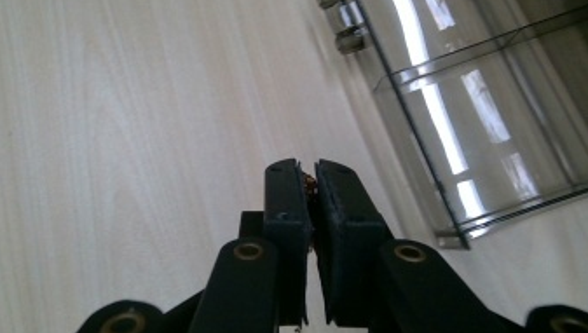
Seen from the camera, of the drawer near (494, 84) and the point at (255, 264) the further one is the drawer near (494, 84).
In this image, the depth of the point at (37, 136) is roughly 18.1 centimeters.
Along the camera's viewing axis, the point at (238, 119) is 18.6 centimeters out.
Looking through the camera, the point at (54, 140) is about 18.1 centimeters away.
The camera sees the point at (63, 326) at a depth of 16.3 centimeters.
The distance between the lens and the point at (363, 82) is 19.1 centimeters.
